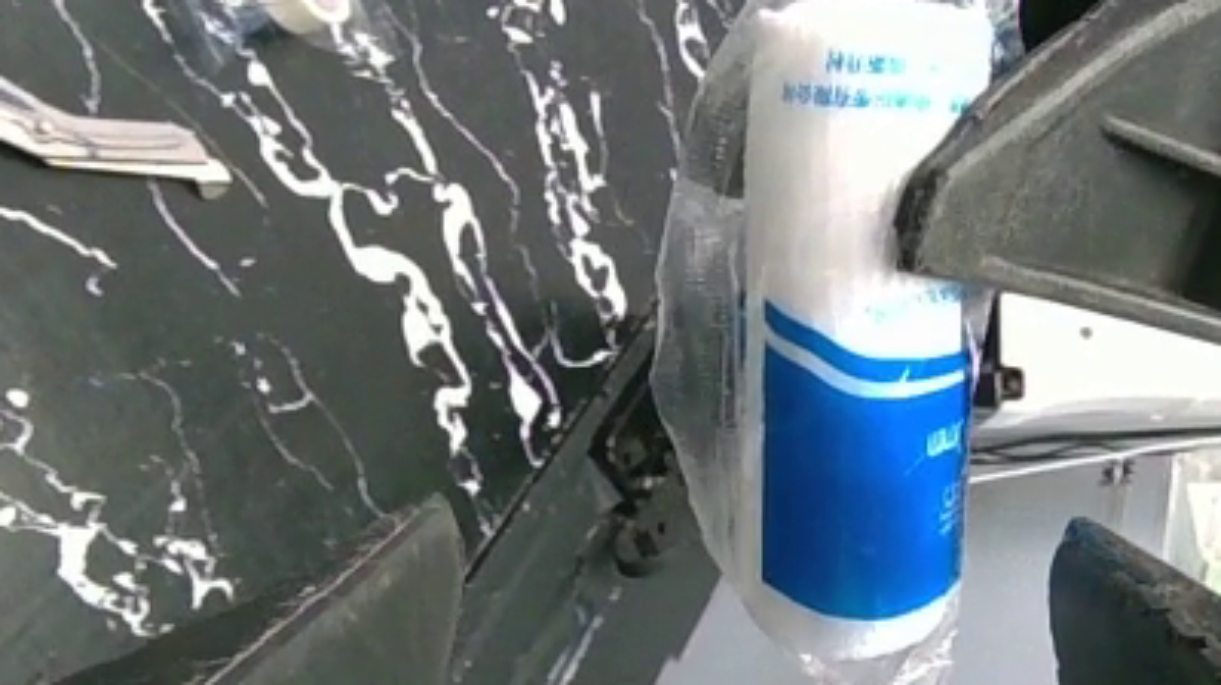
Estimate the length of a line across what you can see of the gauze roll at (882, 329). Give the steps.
Real size ≈ 2.7 cm
Endpoints: (745, 321), (965, 335)
Size in the image = √((965 - 745)² + (335 - 321)²) = 220 px
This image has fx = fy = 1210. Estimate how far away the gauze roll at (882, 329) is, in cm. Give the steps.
Depth = focal length × real size / size in the image = 1210 × 2.7 / 220 = 14.8 cm
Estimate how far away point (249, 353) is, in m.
0.345
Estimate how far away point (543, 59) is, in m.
0.485
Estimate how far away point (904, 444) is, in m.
0.148
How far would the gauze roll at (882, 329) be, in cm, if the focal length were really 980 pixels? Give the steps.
Depth = focal length × real size / size in the image = 980 × 2.7 / 220 = 12.0 cm
